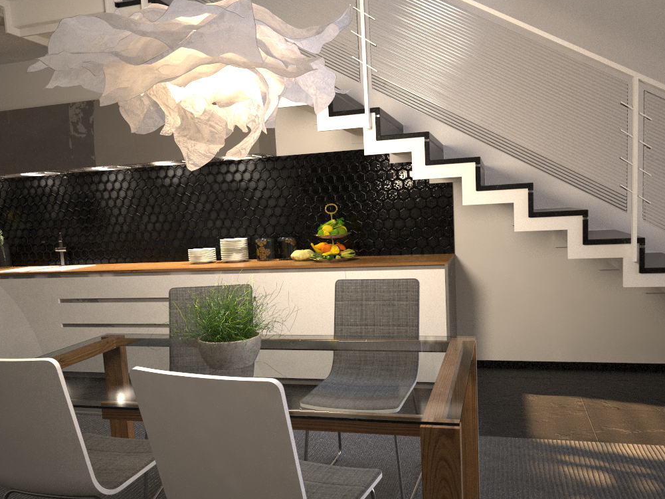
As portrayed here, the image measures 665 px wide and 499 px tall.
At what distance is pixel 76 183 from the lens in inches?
209

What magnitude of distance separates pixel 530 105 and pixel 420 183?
125 cm

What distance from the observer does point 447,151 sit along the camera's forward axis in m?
4.42

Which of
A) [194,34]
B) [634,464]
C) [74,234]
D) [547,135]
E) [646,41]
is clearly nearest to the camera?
[194,34]

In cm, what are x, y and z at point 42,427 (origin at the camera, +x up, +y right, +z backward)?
(-50, -81, -163)

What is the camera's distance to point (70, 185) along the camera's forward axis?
5329 millimetres

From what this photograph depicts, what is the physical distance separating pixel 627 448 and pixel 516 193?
1.49 metres

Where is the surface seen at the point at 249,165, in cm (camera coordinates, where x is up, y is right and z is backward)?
(68, -68, -484)

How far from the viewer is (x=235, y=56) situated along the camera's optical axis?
6.05 ft

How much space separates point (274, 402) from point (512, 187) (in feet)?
8.45

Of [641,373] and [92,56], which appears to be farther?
[641,373]

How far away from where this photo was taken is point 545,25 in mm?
4169

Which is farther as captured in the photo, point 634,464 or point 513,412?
point 513,412

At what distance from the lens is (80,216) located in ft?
17.5

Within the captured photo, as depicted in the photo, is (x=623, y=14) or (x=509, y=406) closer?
(x=509, y=406)

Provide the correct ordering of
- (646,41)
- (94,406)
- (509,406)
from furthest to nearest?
(646,41) → (509,406) → (94,406)

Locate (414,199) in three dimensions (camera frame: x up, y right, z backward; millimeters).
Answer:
(377, 622, -4497)

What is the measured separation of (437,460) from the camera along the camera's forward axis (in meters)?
1.50

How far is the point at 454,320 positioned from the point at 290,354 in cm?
229

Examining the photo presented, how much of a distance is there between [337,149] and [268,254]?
98 centimetres

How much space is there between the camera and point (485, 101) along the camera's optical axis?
341 centimetres

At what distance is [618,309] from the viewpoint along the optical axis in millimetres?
4177

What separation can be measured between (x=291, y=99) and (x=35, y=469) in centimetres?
169
